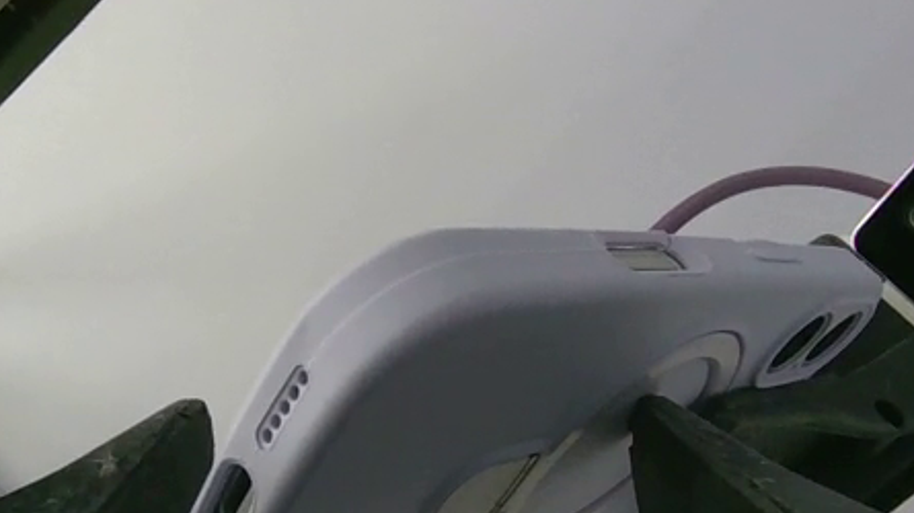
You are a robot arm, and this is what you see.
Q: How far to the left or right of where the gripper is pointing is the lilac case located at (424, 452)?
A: Right 0.1 cm
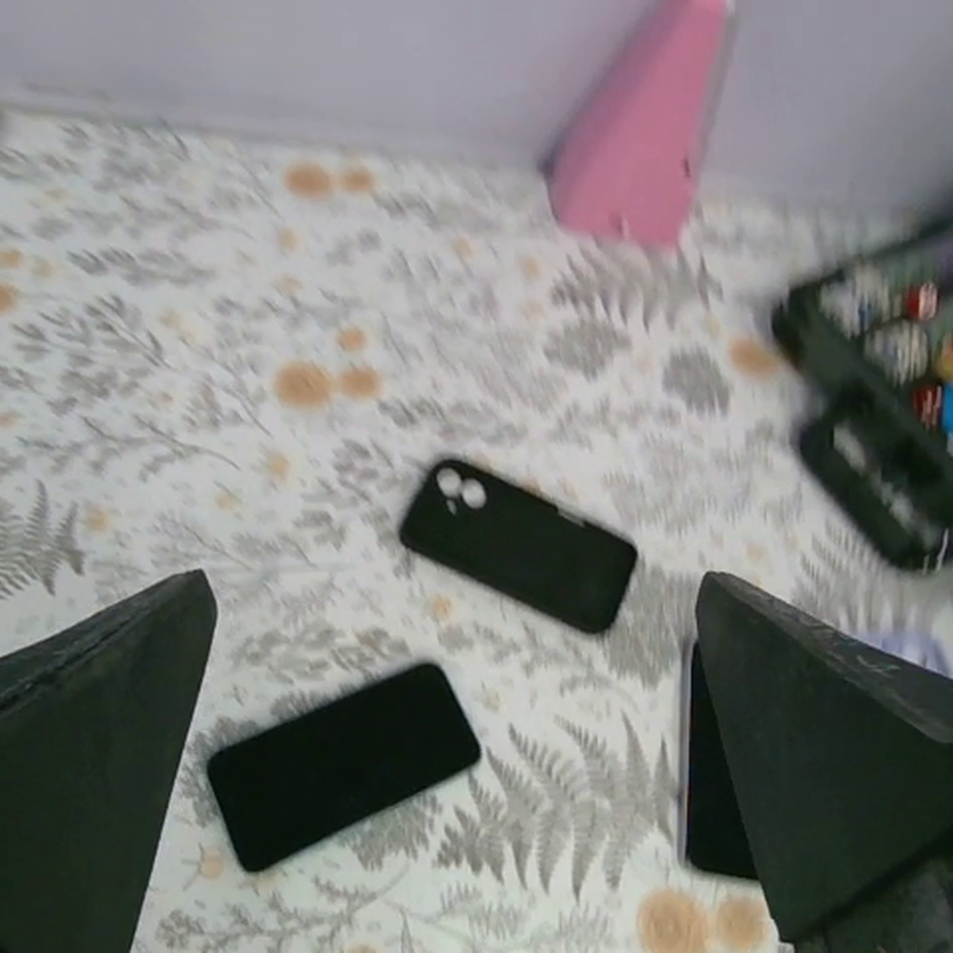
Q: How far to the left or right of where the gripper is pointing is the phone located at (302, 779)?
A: Left 8.3 cm
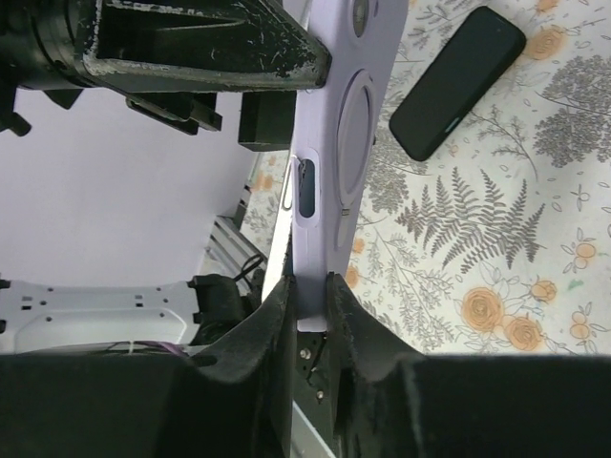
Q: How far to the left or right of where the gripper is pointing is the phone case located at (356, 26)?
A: Right 1.6 cm
